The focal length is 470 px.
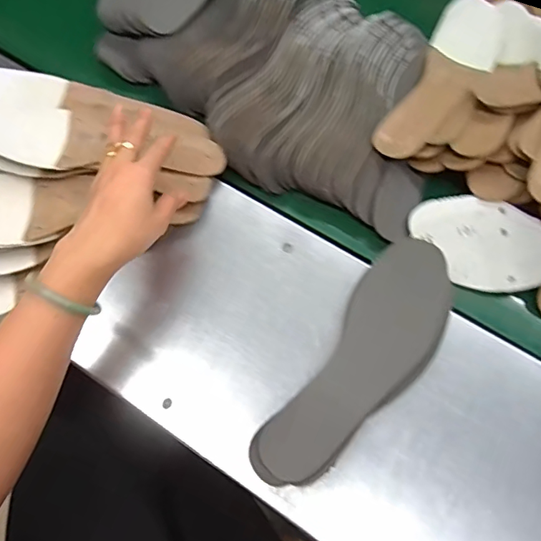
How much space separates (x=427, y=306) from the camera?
0.430 metres

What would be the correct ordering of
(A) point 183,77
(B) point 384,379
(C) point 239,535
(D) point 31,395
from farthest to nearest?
1. (A) point 183,77
2. (C) point 239,535
3. (B) point 384,379
4. (D) point 31,395

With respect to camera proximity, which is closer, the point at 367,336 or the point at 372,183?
the point at 367,336

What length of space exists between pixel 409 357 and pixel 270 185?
9.70 inches

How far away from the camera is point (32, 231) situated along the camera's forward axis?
449 mm

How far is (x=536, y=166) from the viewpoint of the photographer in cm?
46.3

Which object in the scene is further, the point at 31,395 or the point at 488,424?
the point at 488,424

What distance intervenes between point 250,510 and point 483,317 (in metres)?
0.338

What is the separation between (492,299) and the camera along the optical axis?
1.705ft

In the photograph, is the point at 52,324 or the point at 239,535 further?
the point at 239,535

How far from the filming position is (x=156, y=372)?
446 mm

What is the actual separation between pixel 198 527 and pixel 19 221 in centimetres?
37.9

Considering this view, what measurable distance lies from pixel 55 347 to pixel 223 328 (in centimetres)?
15.4

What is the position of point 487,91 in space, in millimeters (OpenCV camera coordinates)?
(248, -205, 530)

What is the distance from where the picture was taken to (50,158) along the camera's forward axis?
470 millimetres

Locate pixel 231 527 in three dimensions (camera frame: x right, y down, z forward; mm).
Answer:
(-44, 286, 520)

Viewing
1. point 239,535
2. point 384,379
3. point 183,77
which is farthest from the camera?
point 183,77

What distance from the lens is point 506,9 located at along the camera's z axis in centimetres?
58.9

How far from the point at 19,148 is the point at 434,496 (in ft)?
1.643

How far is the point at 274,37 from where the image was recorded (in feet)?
1.921

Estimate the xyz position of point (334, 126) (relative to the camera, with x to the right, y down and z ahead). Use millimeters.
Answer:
(74, -166, 538)

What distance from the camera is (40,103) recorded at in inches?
19.76

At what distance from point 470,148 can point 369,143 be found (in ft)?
0.357
